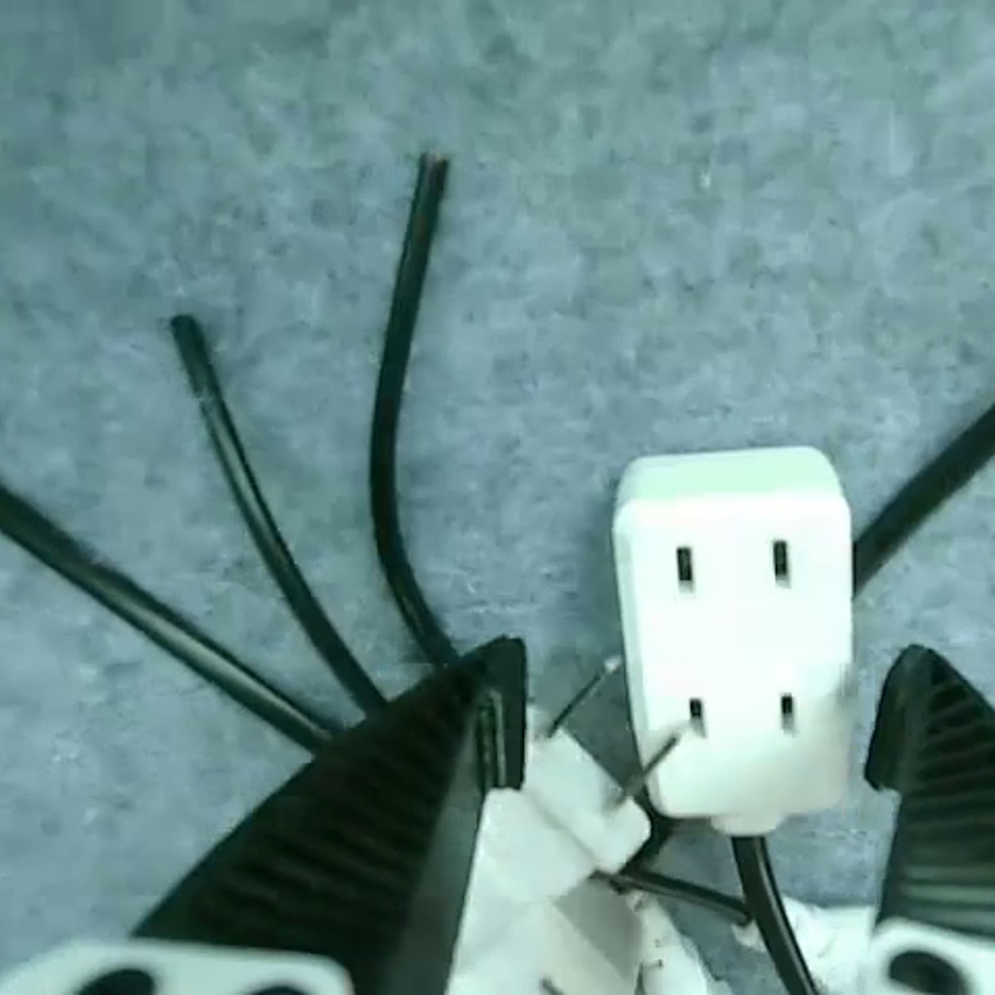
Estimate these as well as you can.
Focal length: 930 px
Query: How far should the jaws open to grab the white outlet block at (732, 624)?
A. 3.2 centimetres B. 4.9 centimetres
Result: A
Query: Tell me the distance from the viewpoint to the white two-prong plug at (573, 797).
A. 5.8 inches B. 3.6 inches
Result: A
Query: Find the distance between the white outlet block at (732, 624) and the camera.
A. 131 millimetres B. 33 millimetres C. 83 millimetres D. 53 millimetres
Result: A
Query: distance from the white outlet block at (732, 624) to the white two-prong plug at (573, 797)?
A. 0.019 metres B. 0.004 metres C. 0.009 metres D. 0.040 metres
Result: D
